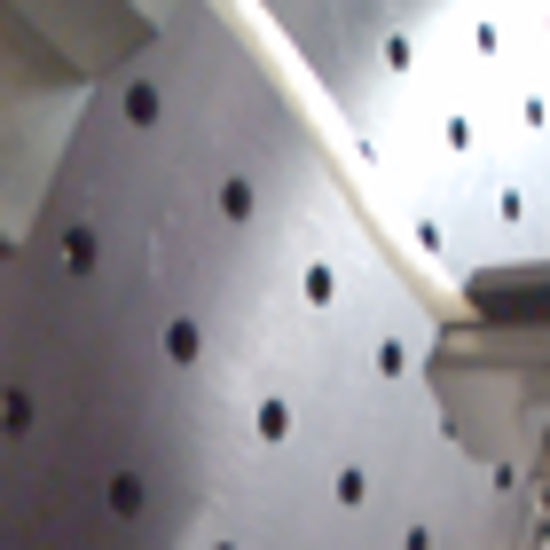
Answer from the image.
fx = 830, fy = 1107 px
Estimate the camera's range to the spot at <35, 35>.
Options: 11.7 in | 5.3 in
5.3 in
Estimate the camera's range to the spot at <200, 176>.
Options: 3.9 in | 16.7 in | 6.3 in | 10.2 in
6.3 in
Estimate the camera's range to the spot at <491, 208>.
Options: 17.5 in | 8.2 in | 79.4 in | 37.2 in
8.2 in
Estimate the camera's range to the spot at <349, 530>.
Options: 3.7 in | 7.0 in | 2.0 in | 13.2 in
7.0 in
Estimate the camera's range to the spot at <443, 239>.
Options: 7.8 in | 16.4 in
7.8 in
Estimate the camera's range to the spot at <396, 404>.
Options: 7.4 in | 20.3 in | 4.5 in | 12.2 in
7.4 in
